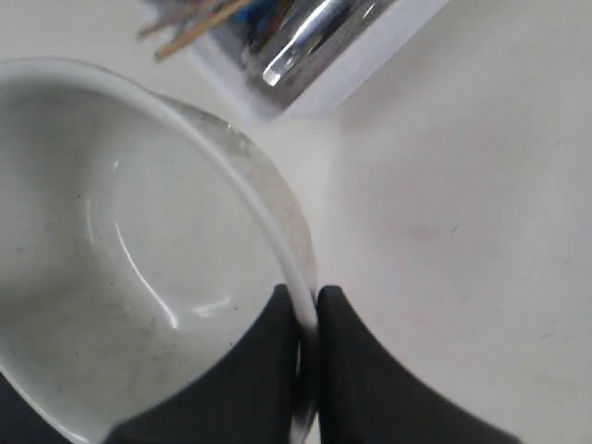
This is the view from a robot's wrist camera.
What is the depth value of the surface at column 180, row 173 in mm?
Relative to the camera, the surface at column 180, row 173 sits at a depth of 158 mm.
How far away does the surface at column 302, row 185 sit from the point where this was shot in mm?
In camera coordinates, the surface at column 302, row 185 has a depth of 338 mm.
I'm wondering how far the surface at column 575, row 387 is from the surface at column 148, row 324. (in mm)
As the crow flies, the surface at column 148, row 324 to the surface at column 575, row 387 is 262 mm.
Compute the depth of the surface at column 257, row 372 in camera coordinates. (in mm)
The surface at column 257, row 372 lies at roughly 76 mm from the camera.
